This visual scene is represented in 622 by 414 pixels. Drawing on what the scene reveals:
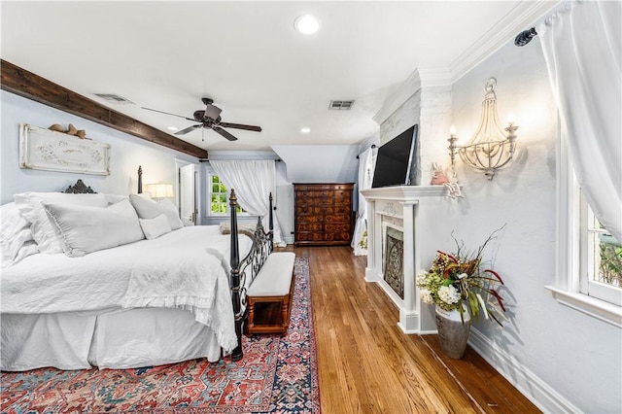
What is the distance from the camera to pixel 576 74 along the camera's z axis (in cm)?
109

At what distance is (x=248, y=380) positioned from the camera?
1.62 metres

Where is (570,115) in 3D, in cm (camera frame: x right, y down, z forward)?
(123, -44, 111)

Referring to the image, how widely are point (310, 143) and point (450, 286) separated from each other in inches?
149

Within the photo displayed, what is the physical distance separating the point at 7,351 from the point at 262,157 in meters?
4.87

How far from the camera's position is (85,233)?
187 cm

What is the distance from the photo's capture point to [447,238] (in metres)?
2.17

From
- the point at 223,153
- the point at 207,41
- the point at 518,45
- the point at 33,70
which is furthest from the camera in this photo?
the point at 223,153

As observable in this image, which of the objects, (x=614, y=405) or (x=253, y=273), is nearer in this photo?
(x=614, y=405)

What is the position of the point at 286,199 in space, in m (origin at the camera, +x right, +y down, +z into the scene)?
(-0.65, -0.19, 6.11)

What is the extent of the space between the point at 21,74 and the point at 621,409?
15.3 ft

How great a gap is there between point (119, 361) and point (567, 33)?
10.9 feet

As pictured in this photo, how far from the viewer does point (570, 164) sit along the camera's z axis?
1194mm

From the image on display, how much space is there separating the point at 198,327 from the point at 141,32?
2.14 metres

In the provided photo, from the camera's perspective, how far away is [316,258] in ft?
15.0

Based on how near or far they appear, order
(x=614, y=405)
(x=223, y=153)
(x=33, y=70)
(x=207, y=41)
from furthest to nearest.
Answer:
1. (x=223, y=153)
2. (x=33, y=70)
3. (x=207, y=41)
4. (x=614, y=405)

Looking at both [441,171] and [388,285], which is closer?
[441,171]

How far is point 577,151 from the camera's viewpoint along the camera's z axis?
1.10 metres

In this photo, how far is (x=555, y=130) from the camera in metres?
1.29

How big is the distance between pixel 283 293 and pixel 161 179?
3.58 metres

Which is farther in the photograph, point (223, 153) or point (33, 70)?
point (223, 153)

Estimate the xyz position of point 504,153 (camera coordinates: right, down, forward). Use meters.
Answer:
(1.32, -0.37, 1.59)

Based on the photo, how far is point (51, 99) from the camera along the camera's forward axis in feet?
7.85
